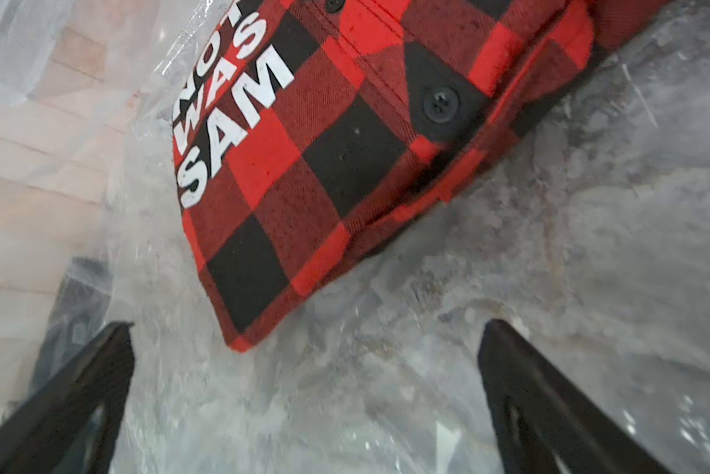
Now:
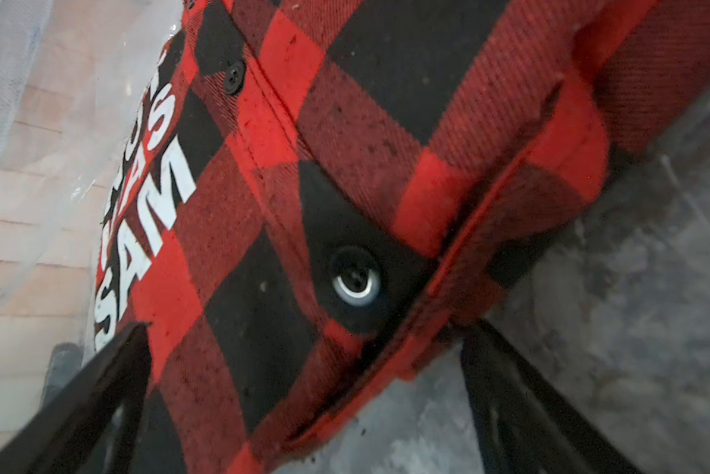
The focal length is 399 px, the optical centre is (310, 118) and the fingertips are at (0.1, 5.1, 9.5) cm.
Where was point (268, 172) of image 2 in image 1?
[373, 55]
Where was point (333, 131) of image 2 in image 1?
[432, 21]
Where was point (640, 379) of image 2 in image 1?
[595, 185]
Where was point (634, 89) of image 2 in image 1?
[612, 11]
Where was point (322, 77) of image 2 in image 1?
out of view
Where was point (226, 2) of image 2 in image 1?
out of view
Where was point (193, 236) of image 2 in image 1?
[292, 109]
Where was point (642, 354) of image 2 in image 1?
[598, 172]
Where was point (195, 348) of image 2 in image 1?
[292, 179]
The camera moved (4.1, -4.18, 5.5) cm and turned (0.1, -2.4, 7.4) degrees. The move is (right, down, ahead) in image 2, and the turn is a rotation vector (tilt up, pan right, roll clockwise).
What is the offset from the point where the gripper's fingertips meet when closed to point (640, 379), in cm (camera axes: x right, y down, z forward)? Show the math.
In image 1: (595, 185)
Lens distortion: small
Corrected for the turn = (595, 185) rotated by (-0.1, 2.4, -7.4) degrees = (628, 148)
Disparity in y = 148 - 379 = -231 px
Pixels from centre = 148 - 118 = 30 px
Depth = (focal length * move down - pixels from centre * move ahead) / disparity = (399 * (-4.18) - 30 * 5.5) / (-231) = (-1667.82 - 165) / (-231) = -1832.82 / (-231) = 7.9 cm
Right of the camera: about 6.5 cm
Down from the camera: about 4.9 cm
Offset = (right, down, depth) - fingertips = (6.5, 4.9, 7.9) - (0.1, 5.1, 9.5) = (6.4, -0.2, -1.6) cm
Between the fingers? no
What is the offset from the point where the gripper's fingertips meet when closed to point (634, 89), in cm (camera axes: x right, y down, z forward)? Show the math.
In image 1: (612, 11)
Lens distortion: small, but non-square pixels can throw off triangulation
Depth by eye: about 7.7 cm
Right of the camera = (x - centre x) * depth / focal length = (634 - 310) * 7.7 / 399 = 6.3 cm
Down from the camera = (y - centre y) * depth / focal length = (89 - 118) * 7.7 / 399 = -0.6 cm
Offset = (right, down, depth) - fingertips = (6.3, -0.6, 7.7) - (0.1, 5.1, 9.5) = (6.2, -5.7, -1.8) cm
Between the fingers? no
